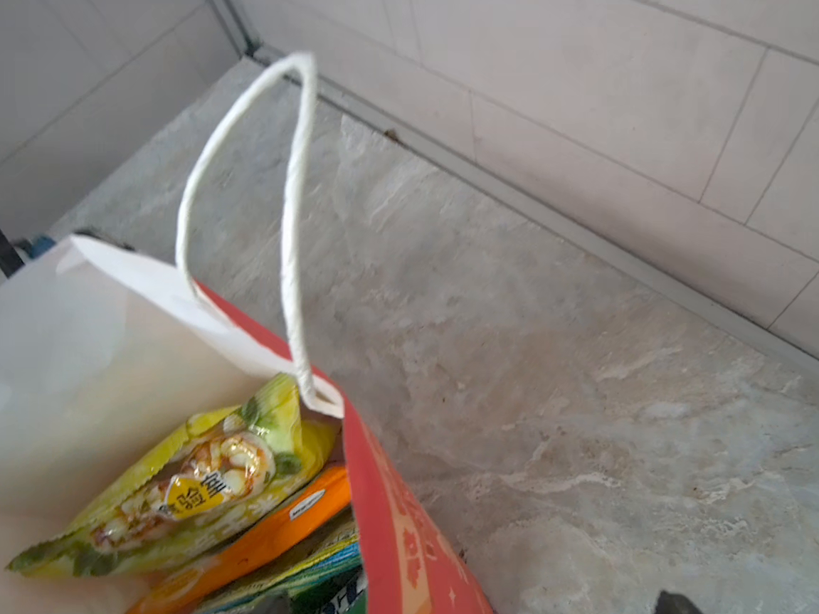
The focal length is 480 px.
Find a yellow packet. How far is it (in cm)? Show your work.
Position in the image: (239, 457)
Edge pixels: (143, 456), (211, 546)
Size in pixels = √((211 - 143)² + (546 - 456)²) = 113 px
Physical size ≈ 6.0 cm
Depth = focal length · physical size / size in pixels = 480 · 6.0 / 113 = 25.5 cm
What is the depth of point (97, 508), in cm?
25.6
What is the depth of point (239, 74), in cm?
66.8
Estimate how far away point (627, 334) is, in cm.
42.8
